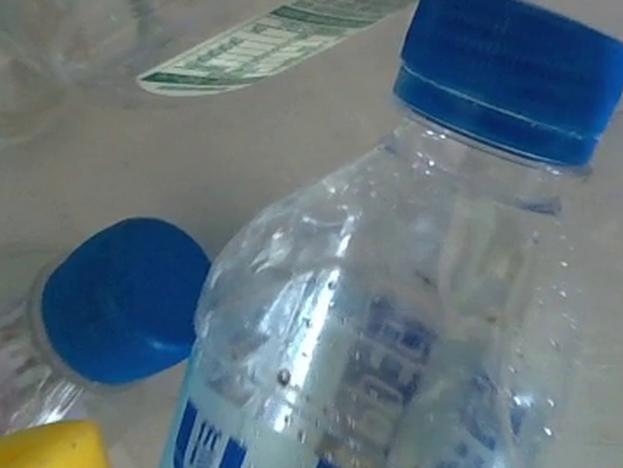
* **distance from camera to the point at (x=575, y=385):** 13.0 cm
* **3D dist the point at (x=575, y=385) to the point at (x=180, y=91):** 9.4 cm
* **lens-to-point at (x=320, y=219) distance:** 9.7 cm
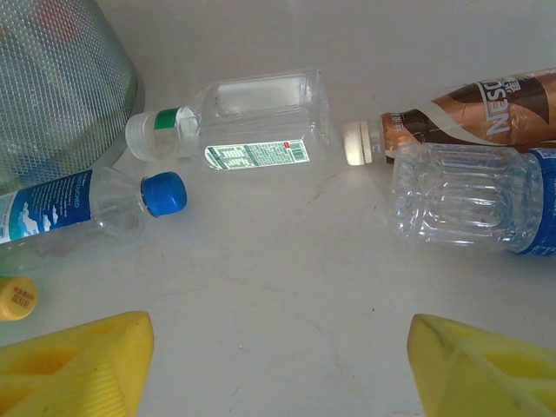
* **distance from camera to the point at (x=543, y=154):** 18.5 cm
* **3D dist the point at (x=119, y=201) to the point at (x=508, y=300):** 26.3 cm
* **lens-to-point at (x=88, y=292) distance:** 26.2 cm
